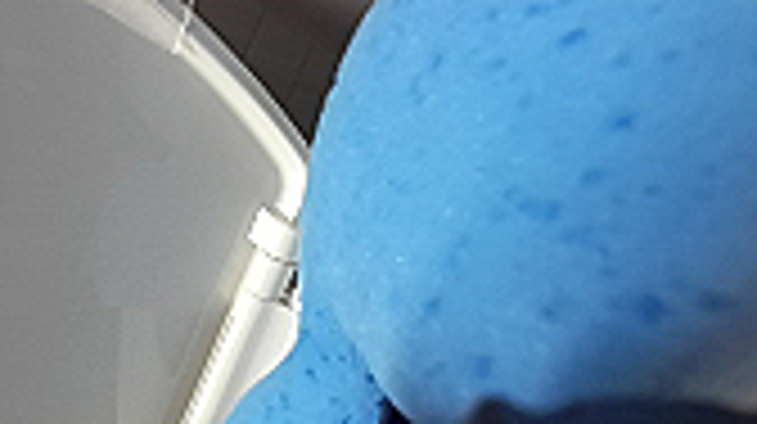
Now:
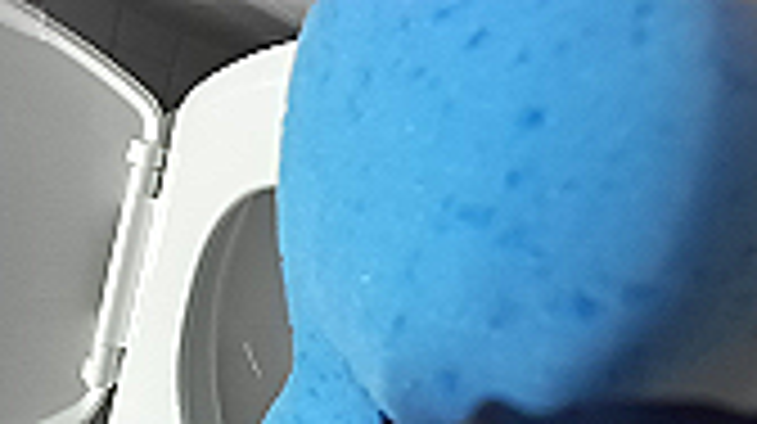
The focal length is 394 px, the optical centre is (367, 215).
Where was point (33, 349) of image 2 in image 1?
out of view
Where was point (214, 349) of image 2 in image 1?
out of view
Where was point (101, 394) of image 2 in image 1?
out of view
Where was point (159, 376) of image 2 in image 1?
out of view
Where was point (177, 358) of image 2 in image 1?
out of view
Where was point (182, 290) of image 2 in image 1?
out of view
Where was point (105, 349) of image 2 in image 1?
out of view
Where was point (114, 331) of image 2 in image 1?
out of view
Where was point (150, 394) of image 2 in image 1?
out of view
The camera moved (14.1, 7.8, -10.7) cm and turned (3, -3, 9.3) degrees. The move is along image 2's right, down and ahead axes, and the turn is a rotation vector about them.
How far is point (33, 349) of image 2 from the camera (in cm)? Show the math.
In image 1: out of view, so can't triangulate
Depth ≈ 32.1 cm
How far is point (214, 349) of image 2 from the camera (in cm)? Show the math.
In image 1: out of view, so can't triangulate
Depth ≈ 34.7 cm
